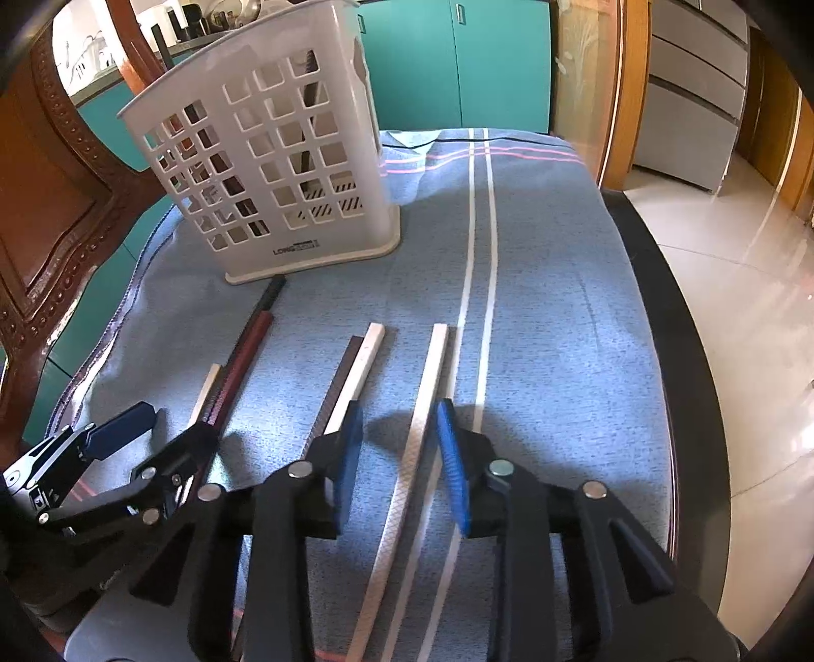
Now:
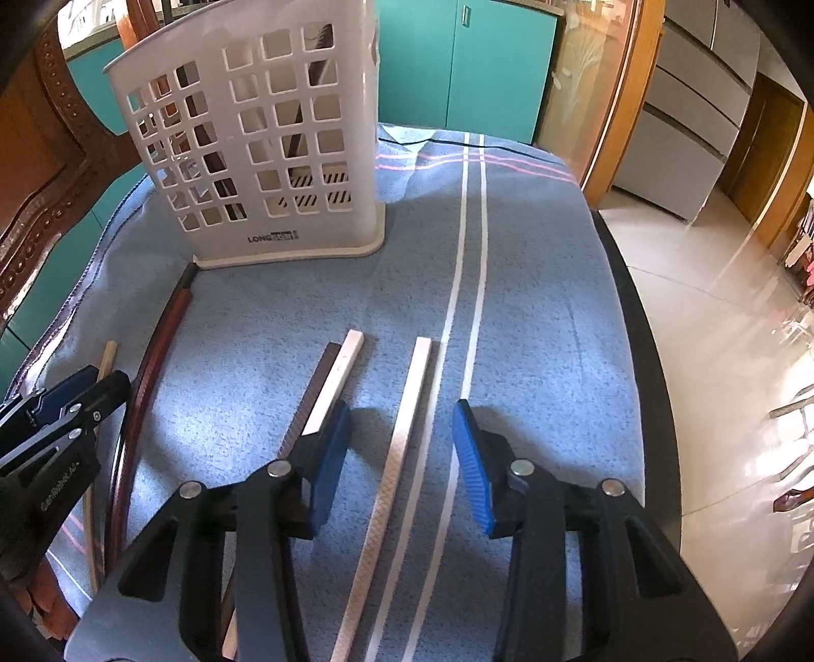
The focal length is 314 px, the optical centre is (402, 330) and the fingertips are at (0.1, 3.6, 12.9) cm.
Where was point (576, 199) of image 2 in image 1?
[582, 179]
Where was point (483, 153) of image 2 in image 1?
[488, 145]
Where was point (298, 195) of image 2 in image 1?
[315, 206]
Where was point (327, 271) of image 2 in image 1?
[349, 273]
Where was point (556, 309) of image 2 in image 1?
[567, 284]
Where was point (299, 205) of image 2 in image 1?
[316, 216]
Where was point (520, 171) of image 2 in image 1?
[525, 158]
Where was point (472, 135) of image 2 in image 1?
[476, 130]
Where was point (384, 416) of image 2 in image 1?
[405, 400]
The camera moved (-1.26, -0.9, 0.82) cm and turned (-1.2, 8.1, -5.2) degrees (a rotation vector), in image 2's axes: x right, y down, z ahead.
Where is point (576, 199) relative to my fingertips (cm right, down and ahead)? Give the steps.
Same point in image 1: (582, 179)
Lens distortion: too large to triangulate
Estimated depth ≈ 19.9 cm
Right of the camera ≈ 13.4 cm
Down from the camera ≈ -10.1 cm
Offset = (right, down, depth) − fingertips = (13.4, -10.1, 19.9) − (0.1, 3.6, 12.9) = (13.3, -13.7, 7.0) cm
Is that point where the fingertips would close? no
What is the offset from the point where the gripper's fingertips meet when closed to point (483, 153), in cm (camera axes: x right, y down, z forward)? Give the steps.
Same point in image 1: (488, 145)
Lens distortion: too large to triangulate
Estimated depth ≈ 22.8 cm
Right of the camera ≈ 6.8 cm
Down from the camera ≈ -15.0 cm
Offset = (right, down, depth) − fingertips = (6.8, -15.0, 22.8) − (0.1, 3.6, 12.9) = (6.7, -18.6, 9.9) cm
Is that point where the fingertips would close? no
